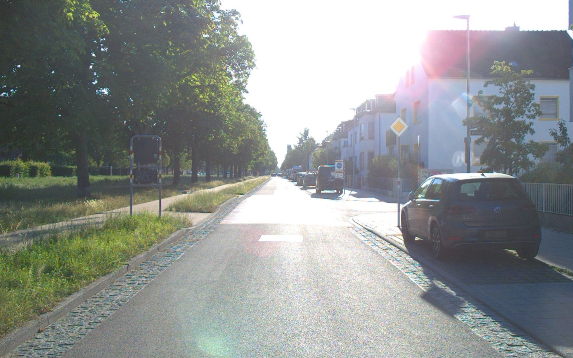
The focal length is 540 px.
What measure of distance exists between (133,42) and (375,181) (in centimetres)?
2308

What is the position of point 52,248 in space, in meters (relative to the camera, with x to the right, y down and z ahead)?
(-3.74, 1.06, 8.67)

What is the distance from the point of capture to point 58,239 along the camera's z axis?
843 cm

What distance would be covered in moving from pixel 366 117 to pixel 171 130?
72.8 feet

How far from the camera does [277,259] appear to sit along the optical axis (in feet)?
29.5

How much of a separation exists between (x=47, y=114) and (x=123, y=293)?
14.5 metres

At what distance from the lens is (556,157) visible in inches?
544

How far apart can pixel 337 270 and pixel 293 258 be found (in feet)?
3.90

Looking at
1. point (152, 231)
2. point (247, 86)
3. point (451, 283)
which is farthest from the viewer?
point (247, 86)

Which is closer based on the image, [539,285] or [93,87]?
[539,285]

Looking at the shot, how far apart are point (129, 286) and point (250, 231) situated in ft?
21.7

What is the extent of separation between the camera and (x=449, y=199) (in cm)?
934

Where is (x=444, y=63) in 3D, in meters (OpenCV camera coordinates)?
(11.09, -7.74, 37.53)

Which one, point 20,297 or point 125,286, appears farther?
point 125,286

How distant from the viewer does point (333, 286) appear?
685 centimetres

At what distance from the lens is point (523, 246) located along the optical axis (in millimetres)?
9404

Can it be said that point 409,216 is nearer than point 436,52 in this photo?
Yes

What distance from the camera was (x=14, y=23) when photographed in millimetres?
13753

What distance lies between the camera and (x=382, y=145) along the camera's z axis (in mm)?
54896

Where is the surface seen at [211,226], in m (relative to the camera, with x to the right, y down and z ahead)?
(-2.08, 1.27, 15.07)

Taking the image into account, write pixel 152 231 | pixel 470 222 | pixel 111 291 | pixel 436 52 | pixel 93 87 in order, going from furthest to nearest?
pixel 436 52
pixel 93 87
pixel 152 231
pixel 470 222
pixel 111 291

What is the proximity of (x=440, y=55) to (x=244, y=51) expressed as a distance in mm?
15818

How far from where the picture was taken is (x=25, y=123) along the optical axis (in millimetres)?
18640
